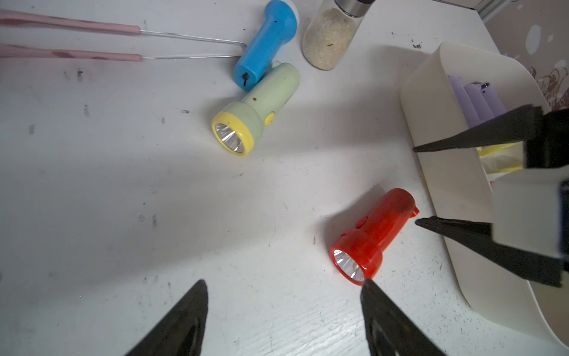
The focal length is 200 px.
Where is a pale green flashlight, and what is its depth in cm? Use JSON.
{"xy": [238, 125], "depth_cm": 18.1}
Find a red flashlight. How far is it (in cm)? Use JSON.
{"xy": [356, 252], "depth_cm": 18.7}
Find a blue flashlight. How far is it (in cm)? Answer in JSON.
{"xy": [277, 31], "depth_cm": 24.0}
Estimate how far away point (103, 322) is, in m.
0.15
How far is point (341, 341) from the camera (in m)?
0.20
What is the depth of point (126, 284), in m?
0.16
